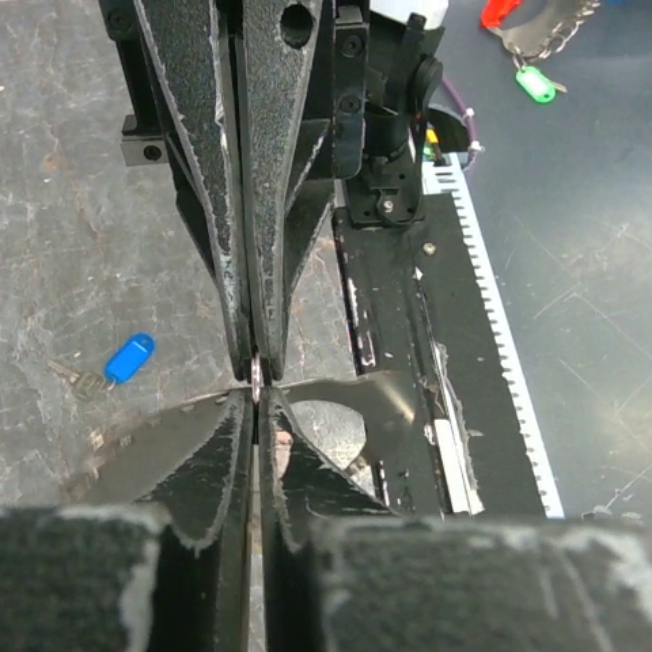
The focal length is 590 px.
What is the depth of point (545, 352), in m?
0.479
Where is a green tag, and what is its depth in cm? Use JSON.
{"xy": [535, 82], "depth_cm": 61.3}
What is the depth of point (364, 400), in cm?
46.2
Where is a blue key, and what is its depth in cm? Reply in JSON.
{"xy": [136, 352], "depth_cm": 47.5}
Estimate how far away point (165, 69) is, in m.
0.133
